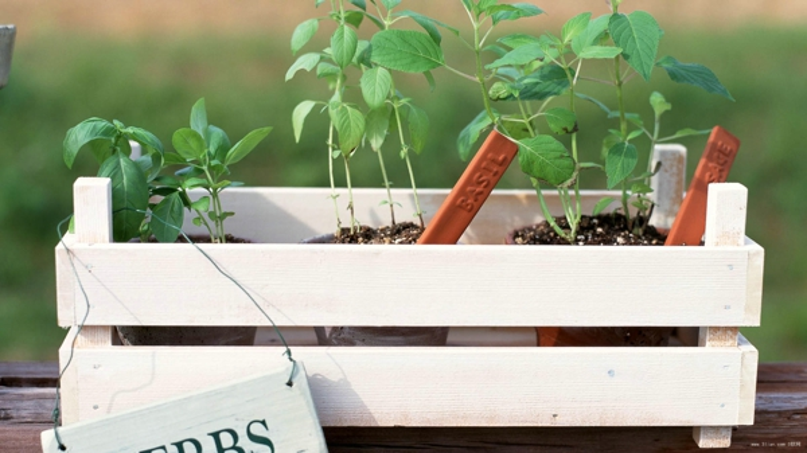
Prompt: How far away from the viewer does the white wooden crate at (417, 297) sit (m)?
Response: 0.771 m

Prompt: What would a ruler say the white wooden crate at (417, 297) is, lengthwise (m)?
Response: 0.406 m

Prompt: Before the grasp: does the herb plant at (149, 180) fit within a 0.2 m grip aperture? Answer yes or no.
Response: Yes

Prompt: What width must the gripper clear to close on the plant stem at (620, 118) (m)?
Response: 0.004 m

Prompt: Work out how far the clay marker stake at (700, 188) is from the white wooden crate at (417, 297). (in m)
Response: 0.211 m

